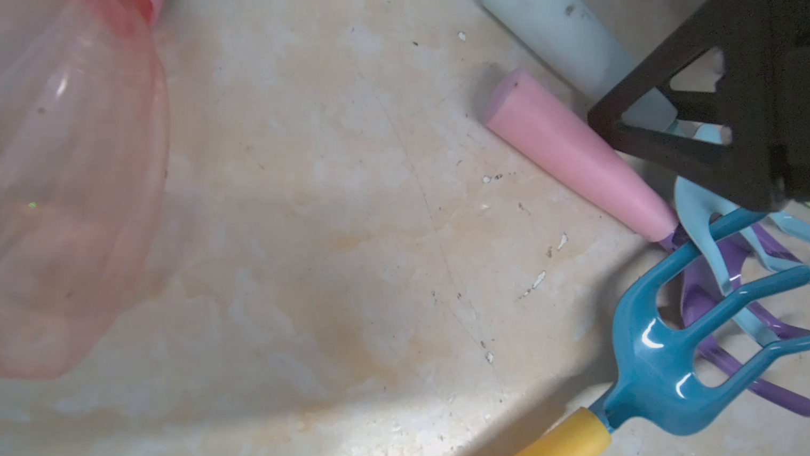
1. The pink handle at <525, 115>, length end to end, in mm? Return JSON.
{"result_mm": 103}
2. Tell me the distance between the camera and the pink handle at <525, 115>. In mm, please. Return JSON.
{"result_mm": 151}
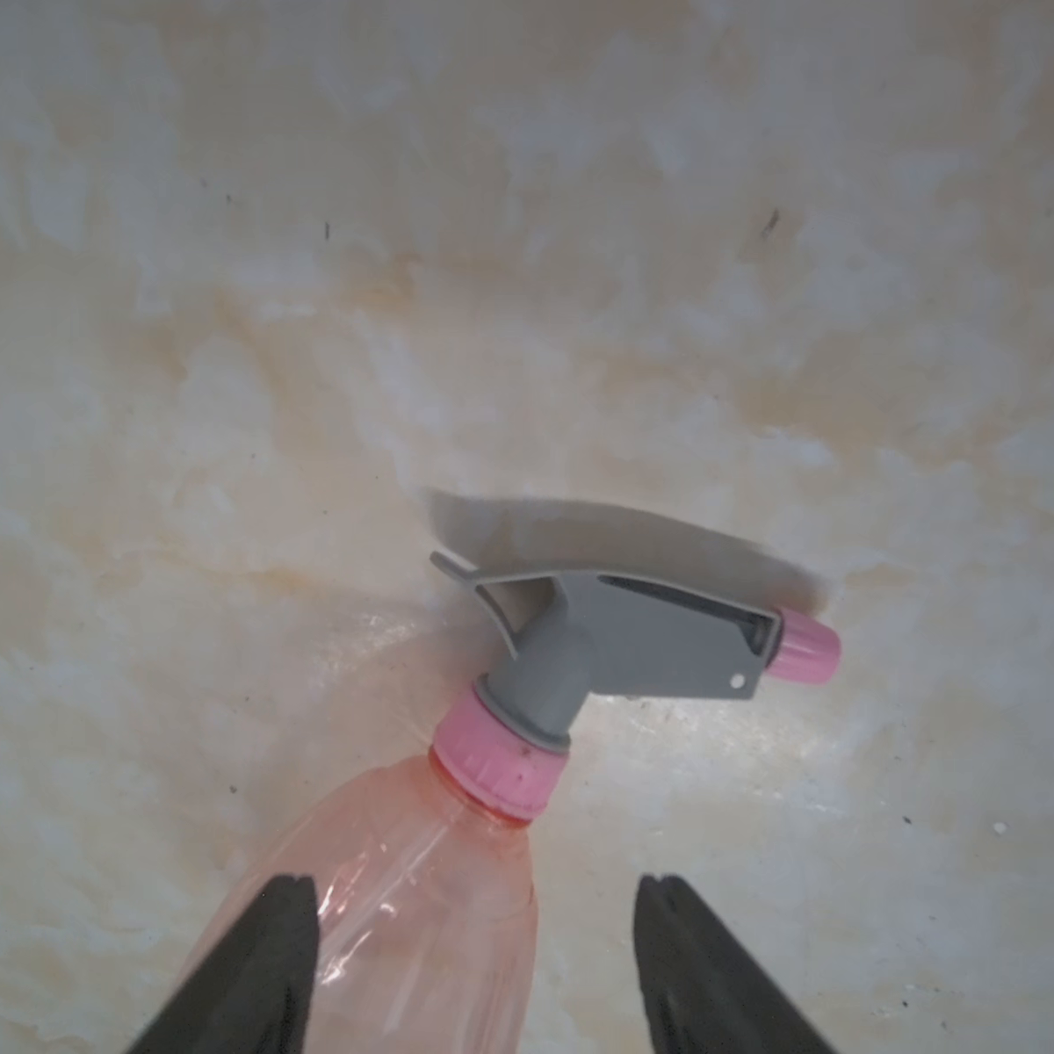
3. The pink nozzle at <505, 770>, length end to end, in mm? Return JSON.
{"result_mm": 30}
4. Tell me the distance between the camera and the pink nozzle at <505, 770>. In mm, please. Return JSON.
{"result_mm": 133}
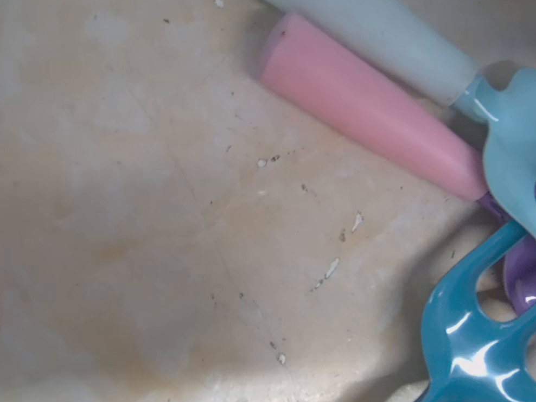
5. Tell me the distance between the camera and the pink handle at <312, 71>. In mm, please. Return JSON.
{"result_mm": 131}
